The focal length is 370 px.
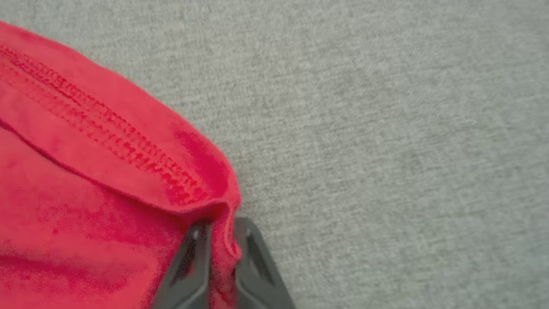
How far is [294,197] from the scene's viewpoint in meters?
0.10

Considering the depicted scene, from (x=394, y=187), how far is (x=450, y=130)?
0.03 meters

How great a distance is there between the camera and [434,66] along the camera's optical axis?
0.13 m

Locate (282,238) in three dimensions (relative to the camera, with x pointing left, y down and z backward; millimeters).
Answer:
(-2, 22, -97)

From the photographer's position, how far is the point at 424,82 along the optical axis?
12.9 cm

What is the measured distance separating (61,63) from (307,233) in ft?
0.32

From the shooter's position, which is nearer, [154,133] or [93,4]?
[154,133]

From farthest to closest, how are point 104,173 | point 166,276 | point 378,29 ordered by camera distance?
point 378,29, point 104,173, point 166,276

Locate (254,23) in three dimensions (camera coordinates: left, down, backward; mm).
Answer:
(8, -46, -141)

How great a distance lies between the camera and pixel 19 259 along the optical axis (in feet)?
0.28

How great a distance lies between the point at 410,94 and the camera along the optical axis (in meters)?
0.13

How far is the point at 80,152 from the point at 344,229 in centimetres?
7.7

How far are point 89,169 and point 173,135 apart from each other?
26 mm

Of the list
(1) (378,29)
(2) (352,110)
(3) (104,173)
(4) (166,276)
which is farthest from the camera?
(1) (378,29)

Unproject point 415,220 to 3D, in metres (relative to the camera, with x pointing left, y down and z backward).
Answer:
(-0.036, 0.017, -0.102)

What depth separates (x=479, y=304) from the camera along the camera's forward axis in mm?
92

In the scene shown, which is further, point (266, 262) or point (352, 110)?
point (352, 110)

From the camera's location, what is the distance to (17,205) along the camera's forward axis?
0.294 feet

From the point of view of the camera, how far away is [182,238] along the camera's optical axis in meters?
0.09

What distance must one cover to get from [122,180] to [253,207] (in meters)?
0.04

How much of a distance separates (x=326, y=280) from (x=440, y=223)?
1.31 inches

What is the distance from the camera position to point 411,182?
10.8 centimetres

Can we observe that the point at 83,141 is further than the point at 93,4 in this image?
No
